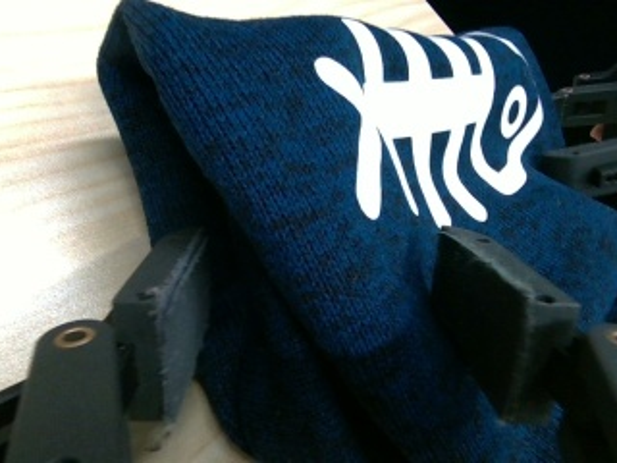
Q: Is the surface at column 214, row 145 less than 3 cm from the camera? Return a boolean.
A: False
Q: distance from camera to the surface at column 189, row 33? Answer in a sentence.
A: The camera's distance to the surface at column 189, row 33 comes out to 7.8 cm.
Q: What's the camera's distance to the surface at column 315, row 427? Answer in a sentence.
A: The surface at column 315, row 427 is at a depth of 8.1 cm.
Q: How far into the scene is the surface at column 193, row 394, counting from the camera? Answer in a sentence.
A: From where the picture was taken, the surface at column 193, row 394 is about 9.9 cm away.
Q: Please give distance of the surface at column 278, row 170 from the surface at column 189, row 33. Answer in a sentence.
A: Measured point to point, the surface at column 278, row 170 and the surface at column 189, row 33 are 3.2 cm apart.
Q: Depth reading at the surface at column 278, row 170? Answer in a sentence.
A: The depth of the surface at column 278, row 170 is 7.6 cm.
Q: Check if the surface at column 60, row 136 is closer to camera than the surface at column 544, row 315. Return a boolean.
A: False
